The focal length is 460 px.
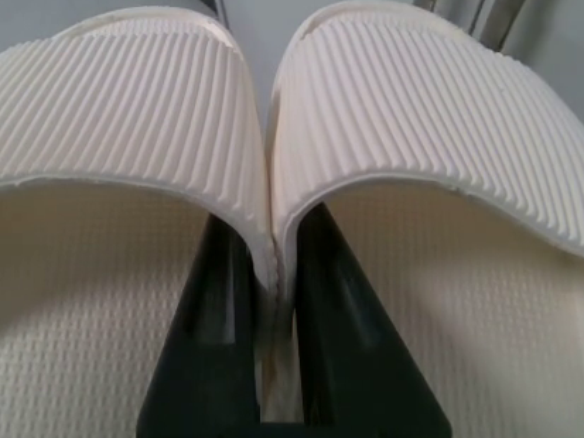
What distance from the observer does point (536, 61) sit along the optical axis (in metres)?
0.24

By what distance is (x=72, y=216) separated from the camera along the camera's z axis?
0.12 metres

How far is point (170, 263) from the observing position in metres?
0.12

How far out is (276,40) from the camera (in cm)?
42.4
